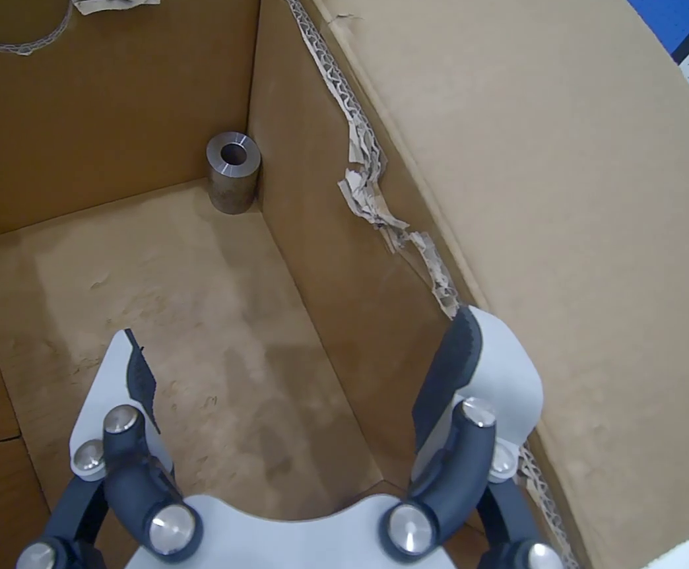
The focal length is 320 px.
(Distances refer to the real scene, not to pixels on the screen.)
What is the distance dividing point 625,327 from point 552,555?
0.348ft

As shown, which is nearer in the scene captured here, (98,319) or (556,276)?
(556,276)

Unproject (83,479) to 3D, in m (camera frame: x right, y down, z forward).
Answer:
(-0.063, 0.048, 0.066)

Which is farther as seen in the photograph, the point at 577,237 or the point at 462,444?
the point at 577,237

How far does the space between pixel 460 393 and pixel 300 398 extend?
0.189 metres

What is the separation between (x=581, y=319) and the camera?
0.135m

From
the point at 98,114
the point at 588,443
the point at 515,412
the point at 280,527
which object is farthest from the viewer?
the point at 98,114

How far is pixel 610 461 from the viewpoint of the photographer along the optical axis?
0.125 m

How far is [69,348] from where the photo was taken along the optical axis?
201 mm

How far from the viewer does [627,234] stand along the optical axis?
0.147 metres

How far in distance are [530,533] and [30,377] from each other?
284 mm

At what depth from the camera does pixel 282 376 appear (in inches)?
9.70

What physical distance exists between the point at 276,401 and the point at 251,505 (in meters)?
0.073

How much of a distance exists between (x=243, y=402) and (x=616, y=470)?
212mm

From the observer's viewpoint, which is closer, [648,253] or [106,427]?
[106,427]

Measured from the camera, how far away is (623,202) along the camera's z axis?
15.0cm

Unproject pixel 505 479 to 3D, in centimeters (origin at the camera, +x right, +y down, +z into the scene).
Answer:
(3.8, 4.7, 7.8)

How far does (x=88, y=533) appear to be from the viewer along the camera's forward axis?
6.4cm

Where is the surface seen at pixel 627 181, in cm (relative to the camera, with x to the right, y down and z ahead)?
(12.7, -4.6, 15.3)

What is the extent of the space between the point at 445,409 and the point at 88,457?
90 mm

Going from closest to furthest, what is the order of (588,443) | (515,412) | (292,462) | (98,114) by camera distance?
(515,412) → (588,443) → (98,114) → (292,462)

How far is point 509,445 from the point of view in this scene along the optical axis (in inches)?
3.17

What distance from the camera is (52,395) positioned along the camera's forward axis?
190mm
